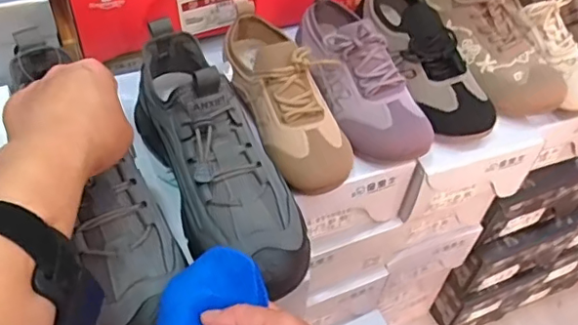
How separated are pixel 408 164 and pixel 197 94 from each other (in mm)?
253

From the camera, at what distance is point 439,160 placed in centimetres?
60.4

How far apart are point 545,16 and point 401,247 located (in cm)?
34.5

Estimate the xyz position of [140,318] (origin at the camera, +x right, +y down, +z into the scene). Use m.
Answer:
(-0.111, 0.116, 0.415)

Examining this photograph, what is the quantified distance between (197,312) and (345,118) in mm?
281

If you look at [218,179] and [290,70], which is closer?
[218,179]

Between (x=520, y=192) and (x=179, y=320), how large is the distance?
21.29 inches

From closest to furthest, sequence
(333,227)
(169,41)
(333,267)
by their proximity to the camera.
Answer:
(169,41)
(333,227)
(333,267)

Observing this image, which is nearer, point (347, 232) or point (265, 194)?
point (265, 194)

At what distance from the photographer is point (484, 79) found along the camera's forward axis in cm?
64.2

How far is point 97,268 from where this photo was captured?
1.383 feet

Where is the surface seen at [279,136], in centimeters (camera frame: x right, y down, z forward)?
(-0.9, -2.5, 53.5)

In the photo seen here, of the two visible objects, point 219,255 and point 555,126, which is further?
point 555,126

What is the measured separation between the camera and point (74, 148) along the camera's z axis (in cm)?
30.8

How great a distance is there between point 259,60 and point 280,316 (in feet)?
0.921

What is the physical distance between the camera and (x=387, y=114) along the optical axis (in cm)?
56.2

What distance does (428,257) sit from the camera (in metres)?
0.779

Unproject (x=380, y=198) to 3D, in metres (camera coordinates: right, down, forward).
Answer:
(0.101, 0.040, 0.618)

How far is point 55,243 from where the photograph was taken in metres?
0.265

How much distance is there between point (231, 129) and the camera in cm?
48.0

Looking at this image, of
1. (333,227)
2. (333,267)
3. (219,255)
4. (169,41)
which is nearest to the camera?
(219,255)

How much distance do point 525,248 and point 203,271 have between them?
60.8 centimetres

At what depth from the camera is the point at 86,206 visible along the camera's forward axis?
418 mm
